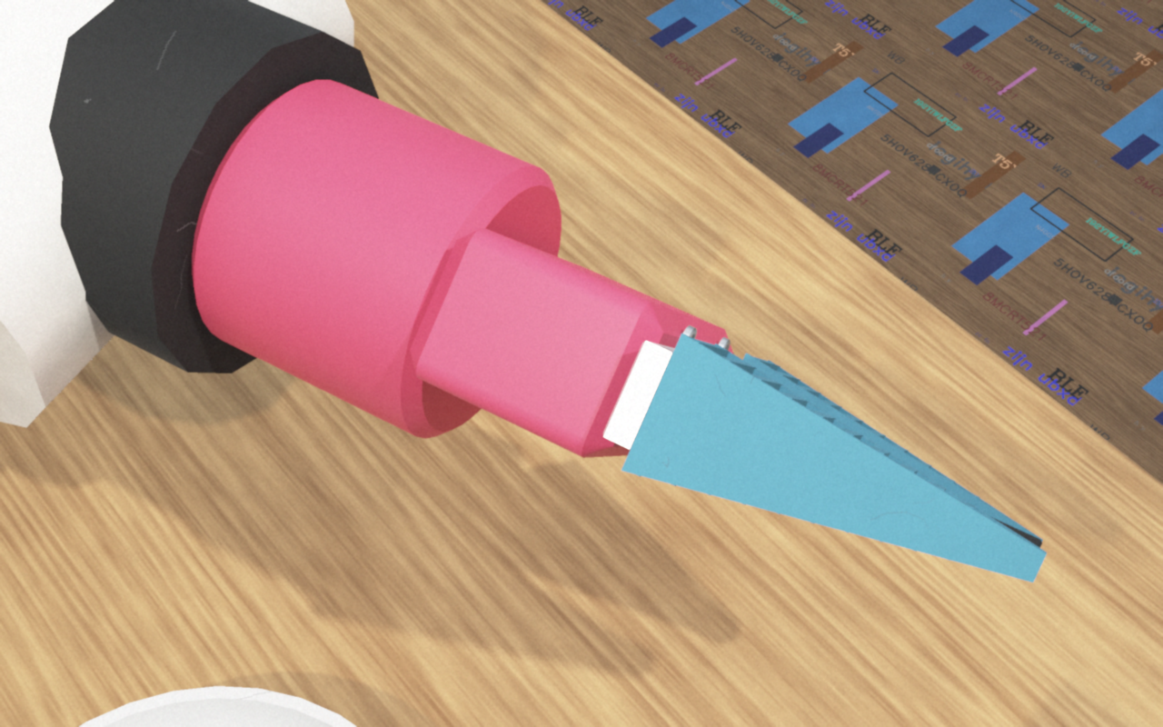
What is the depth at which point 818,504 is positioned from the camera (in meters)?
0.248

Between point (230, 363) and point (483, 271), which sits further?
point (230, 363)

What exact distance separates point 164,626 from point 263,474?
0.174 feet

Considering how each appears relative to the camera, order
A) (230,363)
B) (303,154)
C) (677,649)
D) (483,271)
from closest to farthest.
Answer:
(483,271) < (303,154) < (230,363) < (677,649)

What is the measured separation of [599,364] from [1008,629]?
18.8 centimetres

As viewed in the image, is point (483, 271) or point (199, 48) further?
point (199, 48)

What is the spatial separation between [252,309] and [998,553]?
15.0 centimetres

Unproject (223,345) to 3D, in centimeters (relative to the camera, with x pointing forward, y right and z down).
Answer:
(32.2, -7.9, -0.4)

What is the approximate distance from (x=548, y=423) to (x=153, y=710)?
0.151m

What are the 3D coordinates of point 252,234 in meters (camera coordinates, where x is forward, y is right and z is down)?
(0.285, -0.065, -0.025)

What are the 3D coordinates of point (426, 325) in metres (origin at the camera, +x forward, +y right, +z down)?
(0.268, -0.029, -0.007)

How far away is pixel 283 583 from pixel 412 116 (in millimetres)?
162

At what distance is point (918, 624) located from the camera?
0.392 m

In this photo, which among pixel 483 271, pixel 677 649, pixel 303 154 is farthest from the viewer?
pixel 677 649

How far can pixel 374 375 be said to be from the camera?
0.931 feet

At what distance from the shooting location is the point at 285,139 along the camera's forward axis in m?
0.288

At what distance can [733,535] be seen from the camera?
41.1 centimetres

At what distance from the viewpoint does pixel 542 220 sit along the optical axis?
30.5 cm

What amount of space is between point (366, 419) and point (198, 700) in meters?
0.114

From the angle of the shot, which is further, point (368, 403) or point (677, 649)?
point (677, 649)

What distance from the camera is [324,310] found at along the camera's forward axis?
28.2 cm

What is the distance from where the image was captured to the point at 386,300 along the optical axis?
276 millimetres

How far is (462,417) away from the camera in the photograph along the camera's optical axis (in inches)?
12.24
